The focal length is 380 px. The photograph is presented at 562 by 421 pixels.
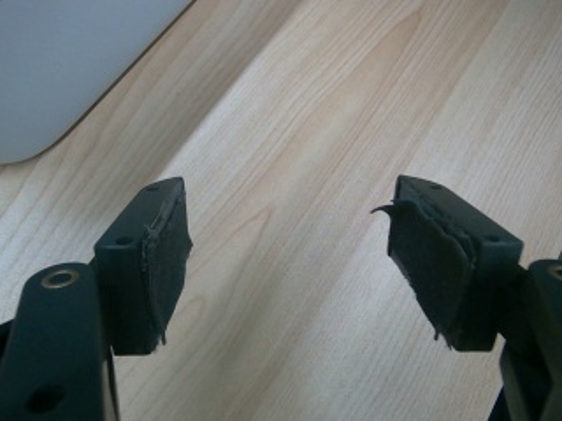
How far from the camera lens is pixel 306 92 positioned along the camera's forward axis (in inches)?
7.50

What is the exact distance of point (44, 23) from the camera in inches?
4.61

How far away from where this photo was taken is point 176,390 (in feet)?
0.483

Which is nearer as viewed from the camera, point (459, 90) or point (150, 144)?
point (150, 144)

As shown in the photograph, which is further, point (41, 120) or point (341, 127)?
point (341, 127)

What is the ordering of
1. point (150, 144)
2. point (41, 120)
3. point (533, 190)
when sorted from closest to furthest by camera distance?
point (41, 120) → point (150, 144) → point (533, 190)

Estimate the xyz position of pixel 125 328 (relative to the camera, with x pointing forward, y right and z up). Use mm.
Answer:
(78, -33, -25)

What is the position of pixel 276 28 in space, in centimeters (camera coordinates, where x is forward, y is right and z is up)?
(19.8, -0.2, 9.5)

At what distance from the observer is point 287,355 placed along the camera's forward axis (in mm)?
156

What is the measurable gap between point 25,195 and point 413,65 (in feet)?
0.649

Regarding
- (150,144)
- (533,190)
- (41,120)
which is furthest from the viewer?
(533,190)

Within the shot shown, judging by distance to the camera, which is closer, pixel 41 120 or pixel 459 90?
pixel 41 120

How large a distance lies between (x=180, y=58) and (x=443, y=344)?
0.180m

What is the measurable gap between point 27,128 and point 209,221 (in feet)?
0.262

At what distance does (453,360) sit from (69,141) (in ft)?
0.638

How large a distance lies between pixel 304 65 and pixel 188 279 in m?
0.120

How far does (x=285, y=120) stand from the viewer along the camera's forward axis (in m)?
0.185

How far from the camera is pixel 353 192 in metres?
0.180

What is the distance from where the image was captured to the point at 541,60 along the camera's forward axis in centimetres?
21.6

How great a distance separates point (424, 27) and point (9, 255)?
0.761 ft

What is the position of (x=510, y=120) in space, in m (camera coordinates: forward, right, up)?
(0.202, 0.119, 0.047)

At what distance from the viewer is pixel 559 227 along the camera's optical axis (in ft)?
0.622

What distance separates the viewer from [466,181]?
7.46 inches
